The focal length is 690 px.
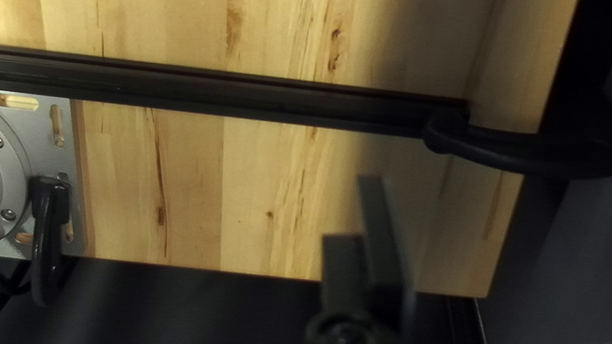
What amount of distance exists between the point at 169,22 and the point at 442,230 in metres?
0.22

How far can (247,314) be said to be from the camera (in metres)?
0.66

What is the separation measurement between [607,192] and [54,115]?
0.38 metres

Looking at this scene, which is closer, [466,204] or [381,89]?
[381,89]

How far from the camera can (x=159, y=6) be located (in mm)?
394

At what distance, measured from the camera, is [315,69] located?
40.8 centimetres

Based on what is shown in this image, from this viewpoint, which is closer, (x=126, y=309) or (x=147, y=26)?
(x=147, y=26)

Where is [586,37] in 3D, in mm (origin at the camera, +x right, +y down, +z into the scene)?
(205, -98, 510)

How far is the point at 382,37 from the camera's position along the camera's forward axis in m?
0.40

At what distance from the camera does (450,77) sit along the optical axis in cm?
40.6

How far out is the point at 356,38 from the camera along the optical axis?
0.40 meters

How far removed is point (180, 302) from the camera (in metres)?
0.67

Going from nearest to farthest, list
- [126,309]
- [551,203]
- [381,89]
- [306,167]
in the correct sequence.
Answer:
[381,89] → [306,167] → [551,203] → [126,309]

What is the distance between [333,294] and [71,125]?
13.78 inches

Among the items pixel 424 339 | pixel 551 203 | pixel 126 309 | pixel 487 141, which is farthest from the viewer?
pixel 424 339

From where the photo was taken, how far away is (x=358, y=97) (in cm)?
40.7

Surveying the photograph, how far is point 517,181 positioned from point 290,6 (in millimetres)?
180

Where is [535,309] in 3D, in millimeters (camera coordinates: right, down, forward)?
(198, 120, 591)

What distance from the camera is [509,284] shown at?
0.65 m

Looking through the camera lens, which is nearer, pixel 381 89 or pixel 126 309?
pixel 381 89

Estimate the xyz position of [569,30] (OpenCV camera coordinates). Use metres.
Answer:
(0.150, -0.080, 0.400)

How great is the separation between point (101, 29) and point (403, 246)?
0.782 feet

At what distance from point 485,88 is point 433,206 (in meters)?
0.09
